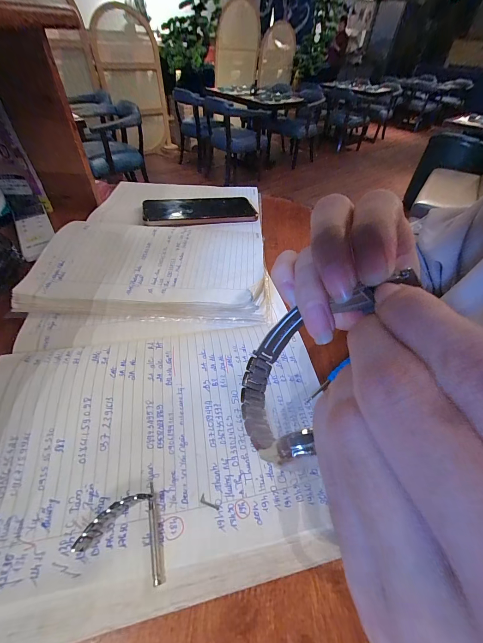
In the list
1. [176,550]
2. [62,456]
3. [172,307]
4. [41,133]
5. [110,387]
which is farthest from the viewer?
[41,133]

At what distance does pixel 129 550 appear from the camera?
0.492ft

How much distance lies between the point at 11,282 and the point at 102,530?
0.874ft

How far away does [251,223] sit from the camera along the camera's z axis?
0.407 metres

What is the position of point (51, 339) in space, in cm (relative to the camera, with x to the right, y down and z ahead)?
(-16.7, 1.6, 23.8)

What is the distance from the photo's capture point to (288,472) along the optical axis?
0.178m

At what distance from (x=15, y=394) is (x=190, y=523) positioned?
0.148 metres

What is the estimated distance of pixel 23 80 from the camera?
304mm

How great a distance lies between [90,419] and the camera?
0.186 meters

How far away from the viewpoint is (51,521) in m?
0.155

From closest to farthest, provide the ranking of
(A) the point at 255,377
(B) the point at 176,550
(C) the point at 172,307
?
(A) the point at 255,377 → (B) the point at 176,550 → (C) the point at 172,307

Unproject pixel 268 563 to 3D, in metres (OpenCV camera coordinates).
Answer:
(0.015, 0.134, 0.150)

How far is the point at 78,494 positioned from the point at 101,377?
0.074 m

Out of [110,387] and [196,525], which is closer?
[196,525]

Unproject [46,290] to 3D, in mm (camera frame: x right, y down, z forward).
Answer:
(-196, -31, 273)

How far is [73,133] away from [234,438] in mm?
428

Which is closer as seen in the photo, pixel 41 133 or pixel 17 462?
pixel 17 462

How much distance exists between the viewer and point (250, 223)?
0.409 metres

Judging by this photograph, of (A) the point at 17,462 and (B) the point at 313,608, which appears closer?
(B) the point at 313,608

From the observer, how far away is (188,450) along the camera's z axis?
0.604 feet

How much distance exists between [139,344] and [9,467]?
109 millimetres

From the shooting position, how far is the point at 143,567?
0.146 m

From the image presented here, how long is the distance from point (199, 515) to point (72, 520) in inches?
2.87
